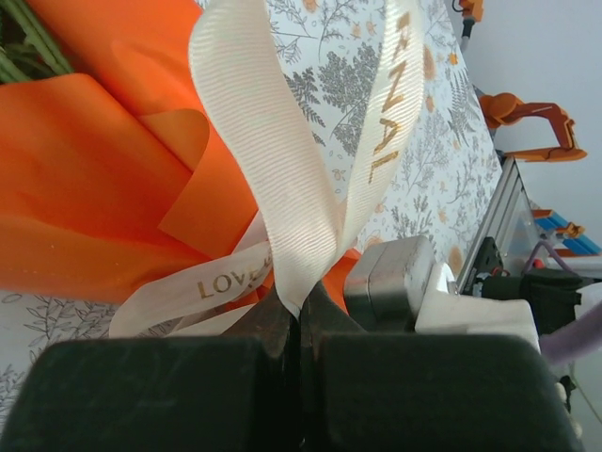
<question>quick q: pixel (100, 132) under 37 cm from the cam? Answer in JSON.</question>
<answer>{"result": true}</answer>
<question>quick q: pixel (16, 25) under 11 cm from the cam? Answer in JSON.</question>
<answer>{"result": false}</answer>
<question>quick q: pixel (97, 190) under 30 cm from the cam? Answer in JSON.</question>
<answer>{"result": true}</answer>
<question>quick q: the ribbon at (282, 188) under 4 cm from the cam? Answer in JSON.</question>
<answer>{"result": false}</answer>
